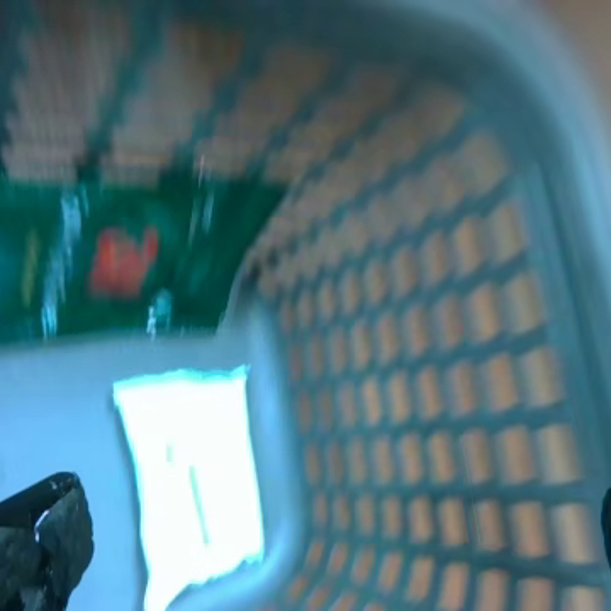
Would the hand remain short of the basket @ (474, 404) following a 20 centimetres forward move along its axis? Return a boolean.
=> false
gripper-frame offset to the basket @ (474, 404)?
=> right by 6.0 centimetres, down by 9.5 centimetres and forward by 15.8 centimetres
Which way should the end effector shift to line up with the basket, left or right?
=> right
